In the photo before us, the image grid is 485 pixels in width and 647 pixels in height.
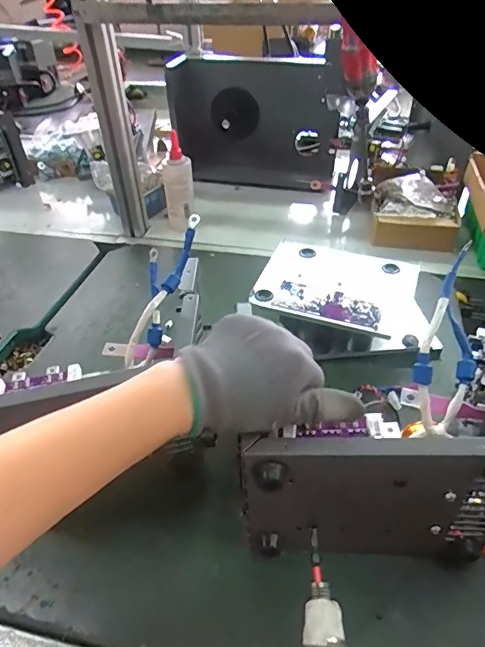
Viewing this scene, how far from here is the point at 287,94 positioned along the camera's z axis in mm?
971

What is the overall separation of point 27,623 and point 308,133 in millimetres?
971

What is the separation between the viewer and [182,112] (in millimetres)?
966

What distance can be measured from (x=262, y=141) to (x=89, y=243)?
1.493 ft

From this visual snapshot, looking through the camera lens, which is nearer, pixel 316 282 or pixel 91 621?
pixel 91 621

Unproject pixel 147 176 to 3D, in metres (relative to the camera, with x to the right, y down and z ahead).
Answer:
(-0.191, -0.296, 0.919)

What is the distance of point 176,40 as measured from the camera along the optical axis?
3.533 feet

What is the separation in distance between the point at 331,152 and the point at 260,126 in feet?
0.548

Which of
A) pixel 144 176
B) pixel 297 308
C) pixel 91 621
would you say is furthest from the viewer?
pixel 144 176

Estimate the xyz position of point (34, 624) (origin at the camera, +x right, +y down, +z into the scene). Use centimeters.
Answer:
(-17.4, 25.3, 38.3)

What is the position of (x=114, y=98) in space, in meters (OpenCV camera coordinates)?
(-0.206, -0.363, 0.734)

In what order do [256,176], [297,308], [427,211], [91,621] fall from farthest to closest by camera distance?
1. [256,176]
2. [427,211]
3. [297,308]
4. [91,621]

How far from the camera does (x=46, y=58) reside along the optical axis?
1.674m

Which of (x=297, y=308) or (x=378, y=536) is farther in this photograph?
(x=297, y=308)

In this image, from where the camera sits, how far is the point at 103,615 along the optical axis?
38.7 centimetres

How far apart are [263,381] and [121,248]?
590 millimetres

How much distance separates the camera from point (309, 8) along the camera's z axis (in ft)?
1.839

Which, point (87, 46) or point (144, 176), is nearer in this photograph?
point (87, 46)

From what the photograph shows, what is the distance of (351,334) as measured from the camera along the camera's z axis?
0.581m

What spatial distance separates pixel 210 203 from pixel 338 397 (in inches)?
28.12

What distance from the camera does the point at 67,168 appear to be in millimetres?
1115

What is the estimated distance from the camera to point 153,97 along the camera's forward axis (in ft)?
5.969

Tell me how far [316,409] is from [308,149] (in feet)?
2.715
